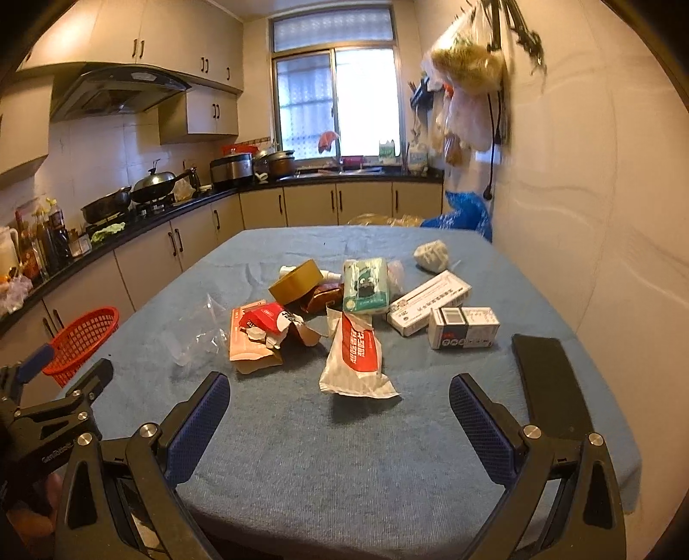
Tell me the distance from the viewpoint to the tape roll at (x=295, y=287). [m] Around 0.337 m.
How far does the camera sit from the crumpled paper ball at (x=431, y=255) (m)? That's 0.431 m.
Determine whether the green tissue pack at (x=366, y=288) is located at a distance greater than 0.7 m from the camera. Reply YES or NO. NO
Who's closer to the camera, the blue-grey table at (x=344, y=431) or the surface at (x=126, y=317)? The closer one is the blue-grey table at (x=344, y=431).
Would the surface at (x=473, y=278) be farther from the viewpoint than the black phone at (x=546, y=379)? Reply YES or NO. YES
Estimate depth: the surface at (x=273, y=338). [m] About 0.259 m from the camera.
